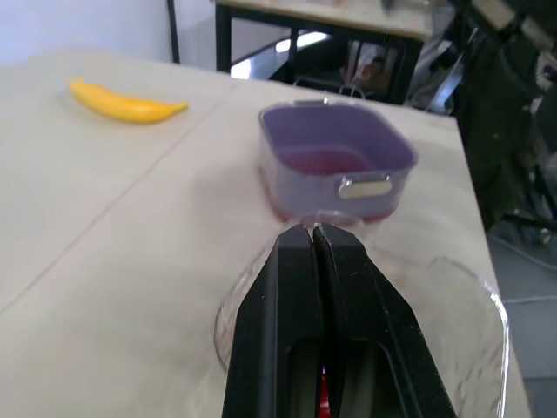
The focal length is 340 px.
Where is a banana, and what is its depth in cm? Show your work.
Location: (130, 109)
Edge pixels: (73, 93), (172, 115)
Apparent size = √((172 - 73)² + (115 - 93)²) = 101 px
True size ≈ 14.9 cm
Depth = focal length · true size / apparent size = 340 · 14.9 / 101 = 50.2 cm
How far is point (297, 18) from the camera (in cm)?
116.3
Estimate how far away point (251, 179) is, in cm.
40.8
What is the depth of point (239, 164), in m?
0.431
